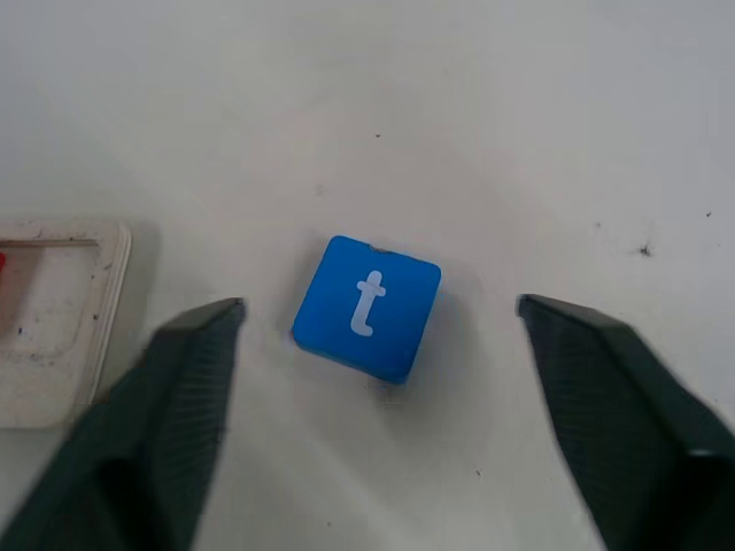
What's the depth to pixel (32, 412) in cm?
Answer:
approximately 12.2 centimetres
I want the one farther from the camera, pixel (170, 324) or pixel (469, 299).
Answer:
pixel (469, 299)
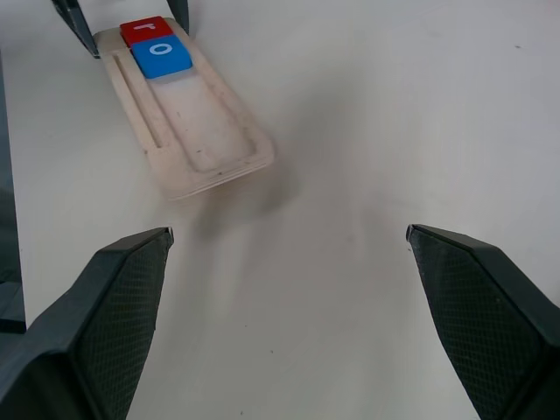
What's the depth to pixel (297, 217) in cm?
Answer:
approximately 17.2 centimetres
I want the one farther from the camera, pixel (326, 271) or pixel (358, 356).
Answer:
pixel (326, 271)
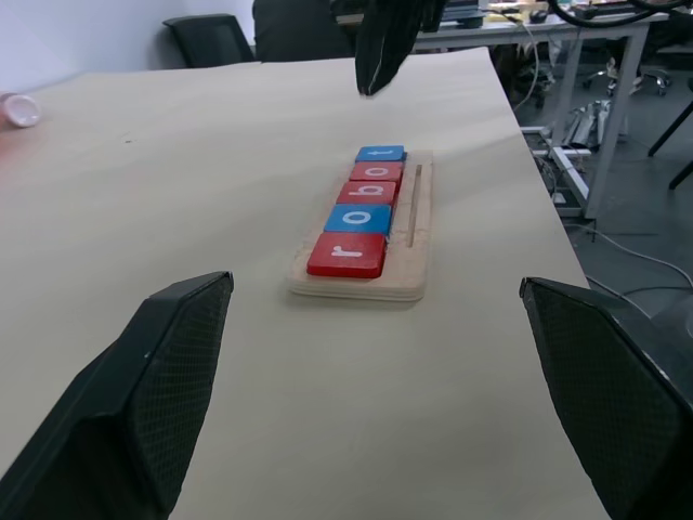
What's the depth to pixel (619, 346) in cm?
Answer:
approximately 6.6 centimetres
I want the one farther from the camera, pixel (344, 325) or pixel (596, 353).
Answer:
pixel (344, 325)
